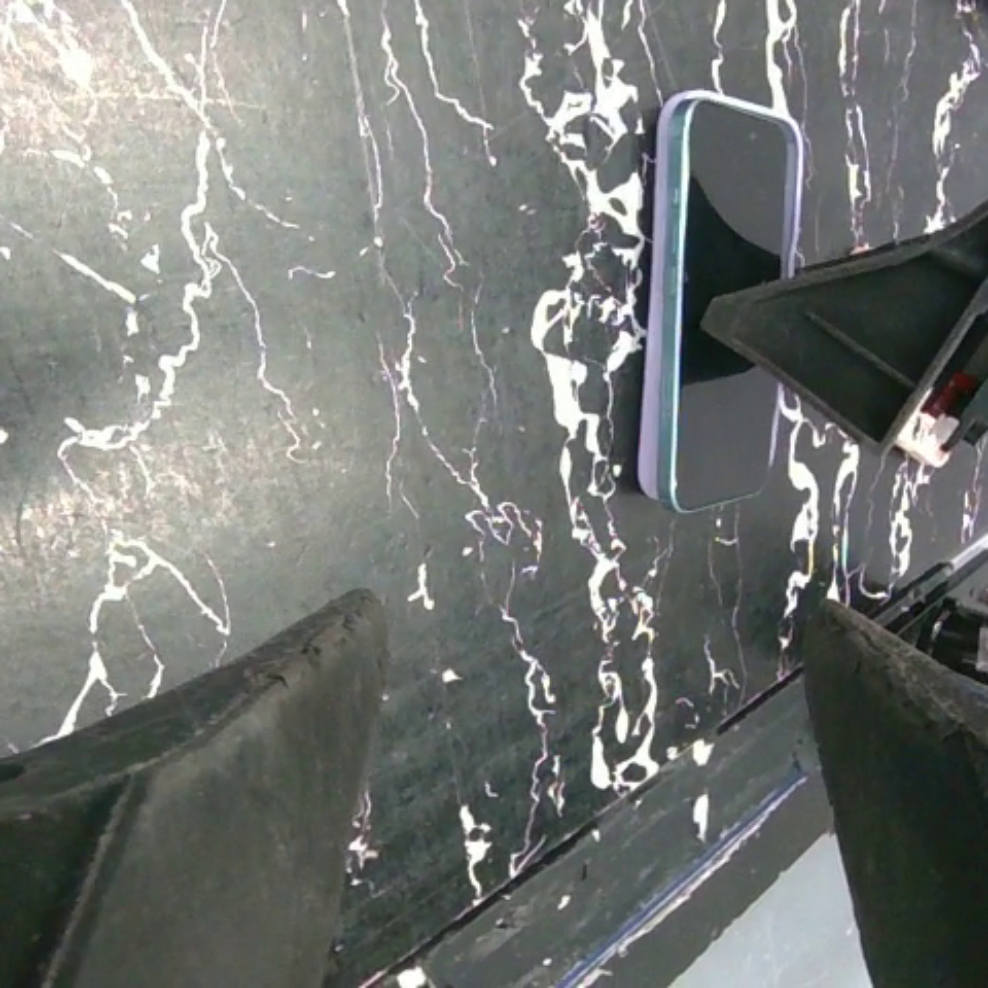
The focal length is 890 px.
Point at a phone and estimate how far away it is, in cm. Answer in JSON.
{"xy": [727, 186], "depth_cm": 33.6}
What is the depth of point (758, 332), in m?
0.30
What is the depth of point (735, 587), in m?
0.41
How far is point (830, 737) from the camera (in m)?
0.13
